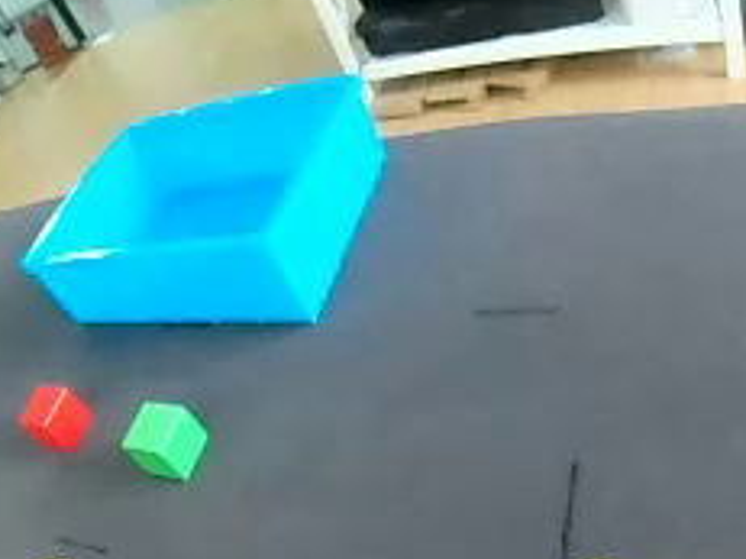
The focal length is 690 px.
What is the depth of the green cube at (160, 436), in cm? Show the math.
Actual size ≈ 4.5 cm
Opposite edges: (132, 419), (201, 461)
Apparent size = √((201 - 132)² + (461 - 419)²) = 81 px
Depth = focal length · actual size / apparent size = 690 · 4.5 / 81 = 38.3 cm
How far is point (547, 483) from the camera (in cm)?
28.5
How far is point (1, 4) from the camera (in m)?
3.985
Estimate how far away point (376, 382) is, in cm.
36.1
